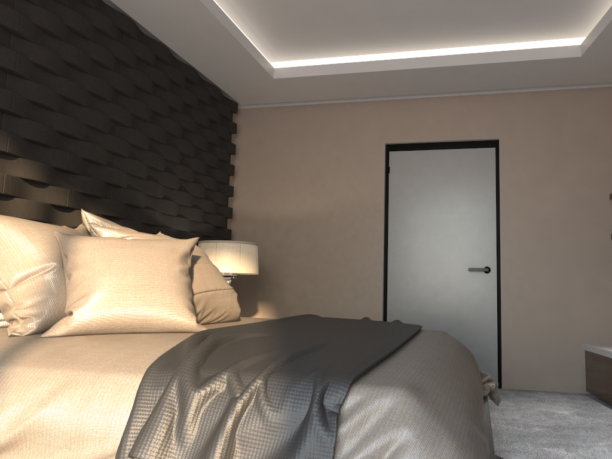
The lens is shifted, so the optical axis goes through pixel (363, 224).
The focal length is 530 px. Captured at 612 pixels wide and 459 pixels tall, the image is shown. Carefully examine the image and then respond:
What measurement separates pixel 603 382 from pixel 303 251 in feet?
8.68

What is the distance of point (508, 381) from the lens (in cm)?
428

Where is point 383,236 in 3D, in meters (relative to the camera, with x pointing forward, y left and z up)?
(4.65, -0.17, -0.11)

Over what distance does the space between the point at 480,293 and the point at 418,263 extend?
0.59 m

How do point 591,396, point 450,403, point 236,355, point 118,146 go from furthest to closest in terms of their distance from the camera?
point 591,396 > point 118,146 > point 236,355 > point 450,403

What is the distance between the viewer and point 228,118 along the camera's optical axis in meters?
4.76

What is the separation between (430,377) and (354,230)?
330 cm

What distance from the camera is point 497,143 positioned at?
4572 mm

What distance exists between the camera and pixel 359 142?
4.81 metres

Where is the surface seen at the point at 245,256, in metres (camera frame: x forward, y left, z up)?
(3.76, 0.85, -0.23)

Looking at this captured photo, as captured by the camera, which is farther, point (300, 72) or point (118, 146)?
point (300, 72)

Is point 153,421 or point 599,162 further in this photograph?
point 599,162

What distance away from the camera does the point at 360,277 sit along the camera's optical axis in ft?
15.3

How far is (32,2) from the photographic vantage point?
2665 millimetres

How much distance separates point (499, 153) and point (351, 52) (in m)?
1.51

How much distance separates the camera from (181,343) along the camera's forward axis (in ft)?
4.96

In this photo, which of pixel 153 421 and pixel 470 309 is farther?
pixel 470 309

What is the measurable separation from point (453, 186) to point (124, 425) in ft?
12.1

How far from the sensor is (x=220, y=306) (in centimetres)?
233

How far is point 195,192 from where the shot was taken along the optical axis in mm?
4192

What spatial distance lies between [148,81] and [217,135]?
1.02 meters

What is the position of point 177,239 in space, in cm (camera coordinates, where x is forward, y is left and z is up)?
(212, 75, -6)

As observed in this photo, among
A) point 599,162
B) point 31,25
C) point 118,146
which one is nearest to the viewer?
point 31,25
